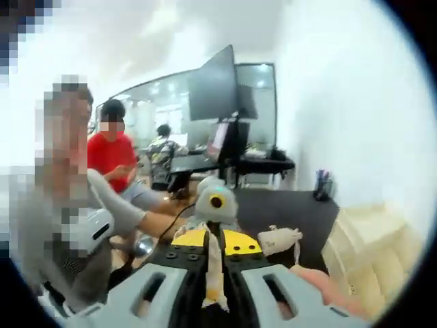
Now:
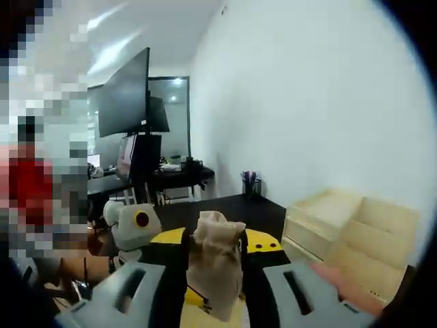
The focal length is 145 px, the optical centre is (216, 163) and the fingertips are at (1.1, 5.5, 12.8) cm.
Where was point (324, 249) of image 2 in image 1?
[351, 262]
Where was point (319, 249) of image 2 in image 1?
[348, 261]
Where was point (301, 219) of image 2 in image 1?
[345, 227]
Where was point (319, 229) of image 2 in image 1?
[354, 241]
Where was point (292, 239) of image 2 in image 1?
[334, 244]
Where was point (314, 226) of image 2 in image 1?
[352, 237]
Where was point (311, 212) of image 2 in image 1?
[355, 223]
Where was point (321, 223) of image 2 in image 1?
[357, 236]
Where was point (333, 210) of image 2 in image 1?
[373, 227]
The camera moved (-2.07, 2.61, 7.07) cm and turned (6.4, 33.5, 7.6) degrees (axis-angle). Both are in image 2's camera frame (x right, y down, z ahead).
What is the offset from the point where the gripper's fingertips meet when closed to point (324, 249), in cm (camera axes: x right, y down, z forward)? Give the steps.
Match in image 1: (351, 262)
Lens distortion: too large to triangulate
Estimated depth ≈ 17.4 cm
Right of the camera ≈ 19.9 cm
Down from the camera ≈ 15.9 cm
From the fingertips = (right, down, depth) - fingertips = (19.9, 15.9, 17.4) - (1.1, 5.5, 12.8) = (18.8, 10.4, 4.6) cm
Between the fingers? no
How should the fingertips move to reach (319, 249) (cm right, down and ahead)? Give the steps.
Match in image 1: (348, 261)
Lens distortion: too large to triangulate
Estimated depth ≈ 18.3 cm
Right of the camera ≈ 19.5 cm
Down from the camera ≈ 16.4 cm
From the fingertips = (right, down, depth) - fingertips = (19.5, 16.4, 18.3) - (1.1, 5.5, 12.8) = (18.4, 10.9, 5.5) cm
Between the fingers? no
